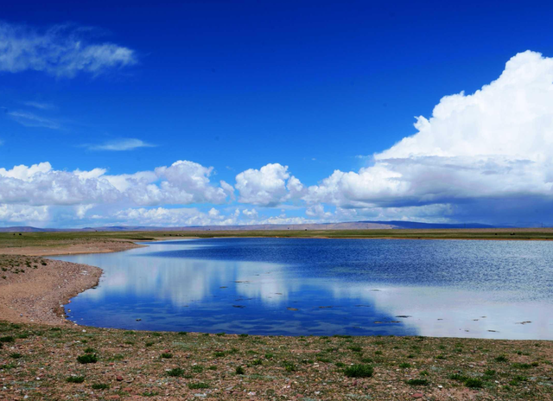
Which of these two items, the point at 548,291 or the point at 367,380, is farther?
the point at 548,291

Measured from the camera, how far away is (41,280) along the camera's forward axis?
57000mm

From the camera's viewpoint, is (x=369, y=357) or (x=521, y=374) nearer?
(x=521, y=374)

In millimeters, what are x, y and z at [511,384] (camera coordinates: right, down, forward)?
(10129, 7928, 16594)

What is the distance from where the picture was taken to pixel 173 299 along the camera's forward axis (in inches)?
1927

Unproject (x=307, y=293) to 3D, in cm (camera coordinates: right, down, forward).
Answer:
(416, 1260, 5212)

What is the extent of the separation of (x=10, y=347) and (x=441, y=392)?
70.8 ft

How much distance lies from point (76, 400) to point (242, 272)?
64175mm

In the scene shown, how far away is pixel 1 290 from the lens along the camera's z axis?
152 feet

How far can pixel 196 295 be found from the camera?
5138cm

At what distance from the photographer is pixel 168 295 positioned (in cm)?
5134

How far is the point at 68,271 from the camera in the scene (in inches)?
2712

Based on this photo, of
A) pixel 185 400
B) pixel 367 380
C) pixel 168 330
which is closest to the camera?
pixel 185 400

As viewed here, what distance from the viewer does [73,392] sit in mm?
14750

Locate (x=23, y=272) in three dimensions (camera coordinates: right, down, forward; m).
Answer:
(-39.33, 11.23, 59.81)

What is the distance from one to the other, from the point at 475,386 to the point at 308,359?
7.99 m

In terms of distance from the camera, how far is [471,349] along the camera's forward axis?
78.4 ft

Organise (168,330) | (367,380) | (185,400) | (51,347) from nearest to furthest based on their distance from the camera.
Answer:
1. (185,400)
2. (367,380)
3. (51,347)
4. (168,330)

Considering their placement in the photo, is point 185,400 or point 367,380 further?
point 367,380

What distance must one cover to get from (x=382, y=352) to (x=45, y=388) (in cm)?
1738

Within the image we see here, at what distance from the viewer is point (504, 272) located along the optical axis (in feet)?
240

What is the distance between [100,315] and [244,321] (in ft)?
49.5

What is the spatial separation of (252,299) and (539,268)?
215ft
